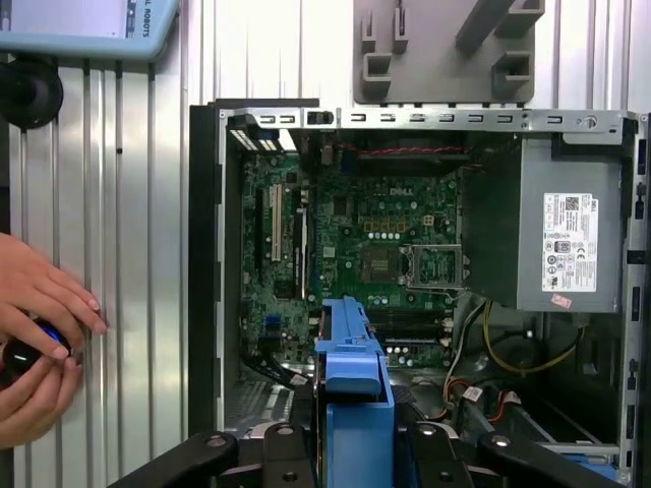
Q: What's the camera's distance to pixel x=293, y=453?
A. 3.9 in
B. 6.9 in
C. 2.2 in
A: A
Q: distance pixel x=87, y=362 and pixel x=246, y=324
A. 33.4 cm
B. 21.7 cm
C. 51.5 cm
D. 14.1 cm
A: B
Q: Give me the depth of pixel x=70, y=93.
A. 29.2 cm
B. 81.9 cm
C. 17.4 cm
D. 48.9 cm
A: D
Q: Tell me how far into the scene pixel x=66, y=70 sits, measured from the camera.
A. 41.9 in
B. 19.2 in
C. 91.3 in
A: B
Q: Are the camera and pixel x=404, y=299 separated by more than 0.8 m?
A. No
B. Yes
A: A
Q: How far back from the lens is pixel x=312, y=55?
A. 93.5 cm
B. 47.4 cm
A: B
